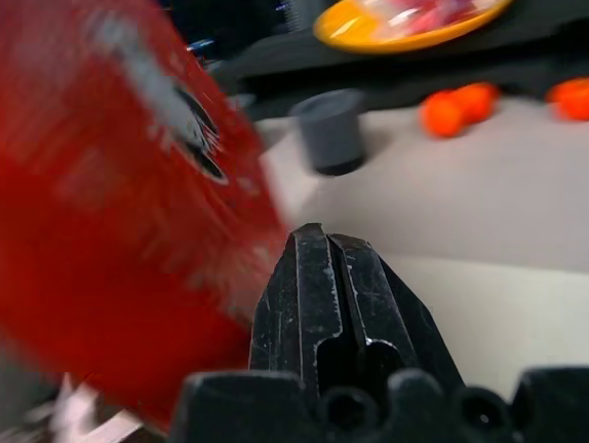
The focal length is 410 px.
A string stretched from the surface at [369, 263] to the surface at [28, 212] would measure 6 cm.
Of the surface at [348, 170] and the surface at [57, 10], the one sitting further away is the surface at [348, 170].
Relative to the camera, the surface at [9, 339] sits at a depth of 7 cm.
